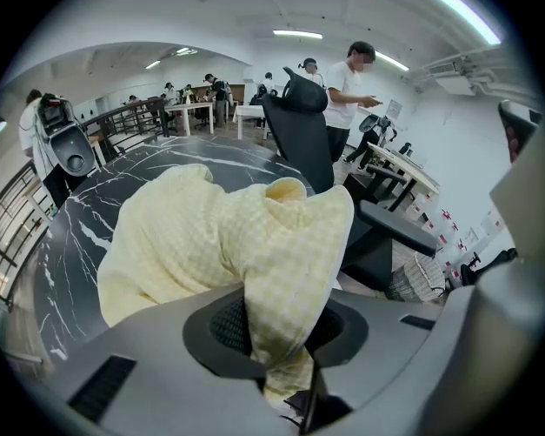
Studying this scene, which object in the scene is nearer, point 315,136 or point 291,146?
point 291,146

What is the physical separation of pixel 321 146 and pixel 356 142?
6.04 meters

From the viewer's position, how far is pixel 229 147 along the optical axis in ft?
1.67

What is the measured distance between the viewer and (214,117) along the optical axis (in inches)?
145.17

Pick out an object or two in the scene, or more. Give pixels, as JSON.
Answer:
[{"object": "garment", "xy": [229, 240]}]

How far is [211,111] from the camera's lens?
8.962ft

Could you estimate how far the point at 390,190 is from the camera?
1.10 metres

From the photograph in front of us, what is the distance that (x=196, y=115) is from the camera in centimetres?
333.2

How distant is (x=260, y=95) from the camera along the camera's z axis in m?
4.05

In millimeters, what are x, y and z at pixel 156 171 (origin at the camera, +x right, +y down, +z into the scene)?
(-406, -165, 358)

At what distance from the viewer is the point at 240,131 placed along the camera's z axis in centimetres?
211.5

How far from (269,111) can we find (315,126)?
13.76 inches

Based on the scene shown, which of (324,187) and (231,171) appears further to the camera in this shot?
(324,187)

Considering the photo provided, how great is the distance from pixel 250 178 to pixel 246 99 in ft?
23.06

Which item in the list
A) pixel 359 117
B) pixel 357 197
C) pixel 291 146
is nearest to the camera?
pixel 291 146

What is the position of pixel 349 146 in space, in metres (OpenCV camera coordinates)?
(3.473, -3.207, 4.962)

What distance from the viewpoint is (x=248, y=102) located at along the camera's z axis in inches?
191.77

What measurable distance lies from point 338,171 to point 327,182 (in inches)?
93.46
